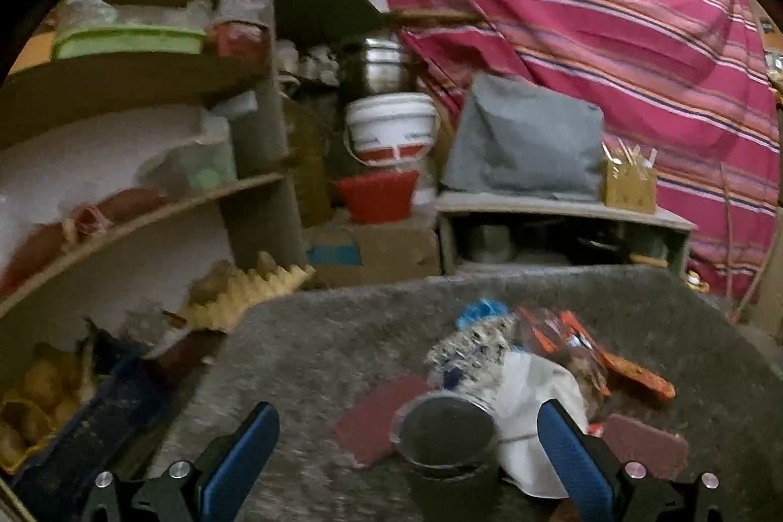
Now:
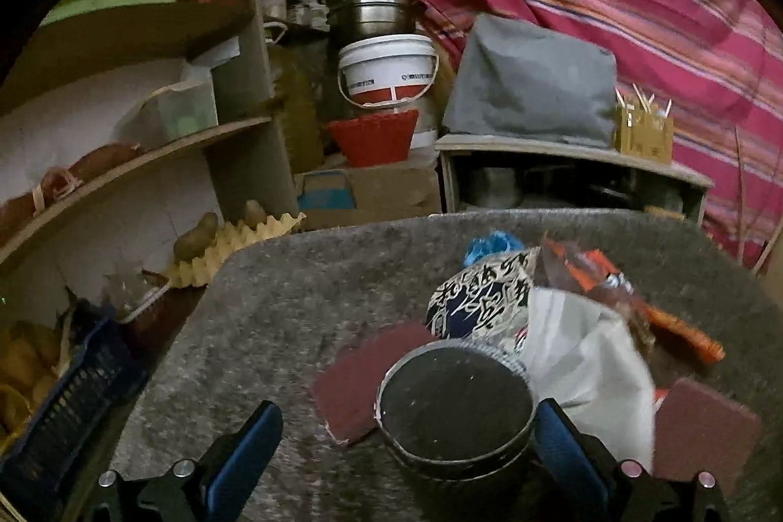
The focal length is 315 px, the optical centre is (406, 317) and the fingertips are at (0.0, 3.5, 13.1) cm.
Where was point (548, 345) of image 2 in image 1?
[517, 394]
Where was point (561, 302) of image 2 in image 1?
[528, 361]
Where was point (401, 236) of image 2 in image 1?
[405, 299]
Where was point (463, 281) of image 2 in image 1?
[456, 343]
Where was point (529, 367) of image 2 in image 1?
[501, 410]
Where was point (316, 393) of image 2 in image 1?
[339, 430]
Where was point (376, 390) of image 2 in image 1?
[388, 426]
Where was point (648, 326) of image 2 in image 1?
[603, 375]
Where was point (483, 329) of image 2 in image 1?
[470, 382]
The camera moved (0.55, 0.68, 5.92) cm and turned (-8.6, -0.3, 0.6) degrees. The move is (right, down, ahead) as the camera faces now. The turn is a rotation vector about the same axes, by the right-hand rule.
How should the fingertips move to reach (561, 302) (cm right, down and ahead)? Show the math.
In image 1: (528, 361)
Lens distortion: too large to triangulate
Depth by eye ≈ 14.8 cm
Right of the camera ≈ 8.0 cm
Down from the camera ≈ -0.8 cm
From the fingertips = (right, down, depth) - fingertips = (8.0, -0.8, 14.8) - (0.0, 3.5, 13.1) = (8.0, -4.3, 1.7) cm
Would closing now pinch that exact spot? no
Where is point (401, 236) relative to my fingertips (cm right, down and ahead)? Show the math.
In image 1: (405, 299)
Lens distortion: too large to triangulate
Depth by eye ≈ 34.7 cm
Right of the camera ≈ -0.5 cm
Down from the camera ≈ -9.2 cm
From the fingertips = (right, down, depth) - fingertips = (-0.5, -9.2, 34.7) - (0.0, 3.5, 13.1) = (-0.5, -12.7, 21.6) cm
Would closing now pinch that exact spot? no
